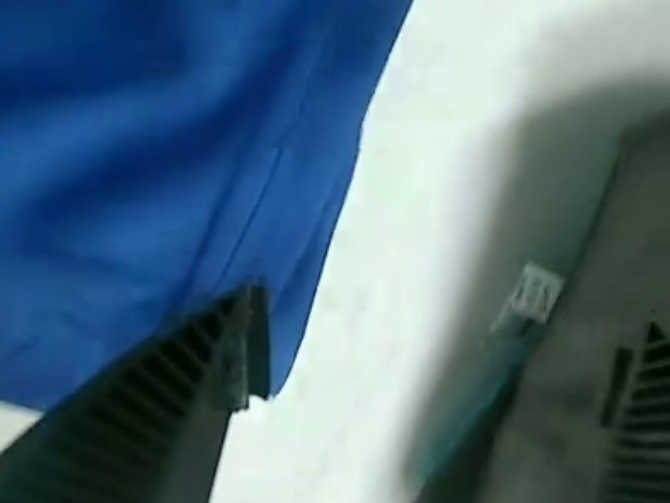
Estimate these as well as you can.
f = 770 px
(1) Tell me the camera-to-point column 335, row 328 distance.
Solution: Roughly 21.7 centimetres
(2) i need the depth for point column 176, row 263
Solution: Roughly 19.0 centimetres
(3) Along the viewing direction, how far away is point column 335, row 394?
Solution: Roughly 22.5 centimetres
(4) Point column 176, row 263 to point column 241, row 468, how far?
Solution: Roughly 7.6 centimetres
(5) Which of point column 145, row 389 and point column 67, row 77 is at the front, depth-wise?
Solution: Point column 145, row 389
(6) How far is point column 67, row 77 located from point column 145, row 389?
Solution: Roughly 10.1 centimetres
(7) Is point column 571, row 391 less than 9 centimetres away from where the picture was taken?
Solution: No
